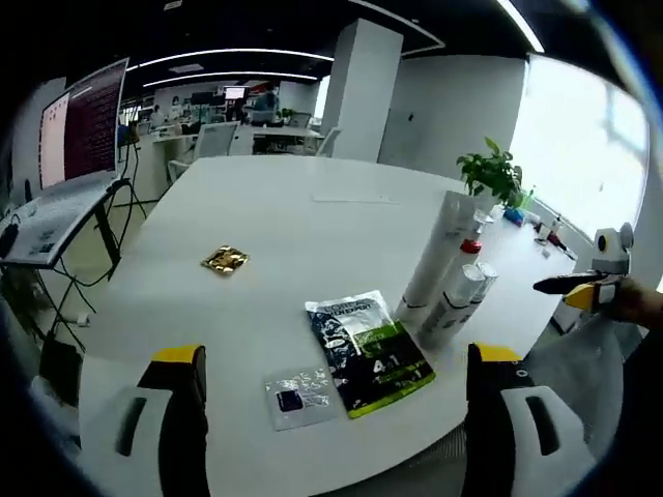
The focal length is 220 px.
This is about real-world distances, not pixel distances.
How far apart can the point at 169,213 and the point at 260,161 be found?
1.914ft

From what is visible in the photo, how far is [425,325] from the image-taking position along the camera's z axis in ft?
0.824

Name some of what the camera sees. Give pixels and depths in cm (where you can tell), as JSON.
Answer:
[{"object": "tall white tube", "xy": [436, 254], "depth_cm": 22.5}, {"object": "red-collared pump bottle", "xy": [461, 261]}, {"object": "smaller white bottle", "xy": [456, 300], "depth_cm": 20.7}, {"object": "dark green-and-white pouch", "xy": [368, 352], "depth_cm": 23.5}, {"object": "potted plant", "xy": [495, 171], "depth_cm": 76.6}, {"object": "small gold packet", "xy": [226, 260], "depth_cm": 32.8}]

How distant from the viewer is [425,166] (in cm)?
295.4

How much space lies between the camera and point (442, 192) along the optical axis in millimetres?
1013

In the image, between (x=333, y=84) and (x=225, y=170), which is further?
(x=333, y=84)

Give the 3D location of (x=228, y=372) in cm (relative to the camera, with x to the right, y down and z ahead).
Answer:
(-11.4, 13.2, 18.5)

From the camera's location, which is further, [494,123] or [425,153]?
[425,153]

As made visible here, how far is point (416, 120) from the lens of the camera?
290.5 cm

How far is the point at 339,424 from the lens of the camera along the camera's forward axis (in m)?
0.162

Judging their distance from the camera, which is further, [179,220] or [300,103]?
[300,103]

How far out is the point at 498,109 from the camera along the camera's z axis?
1674mm

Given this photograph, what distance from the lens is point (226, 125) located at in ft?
4.618

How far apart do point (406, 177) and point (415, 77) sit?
315.8 centimetres

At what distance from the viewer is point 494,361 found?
66 mm

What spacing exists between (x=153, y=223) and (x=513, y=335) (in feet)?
2.565

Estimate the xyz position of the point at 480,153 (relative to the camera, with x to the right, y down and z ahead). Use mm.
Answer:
(1786, -1165, 2093)

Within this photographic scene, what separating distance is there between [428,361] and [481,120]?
2.984 meters
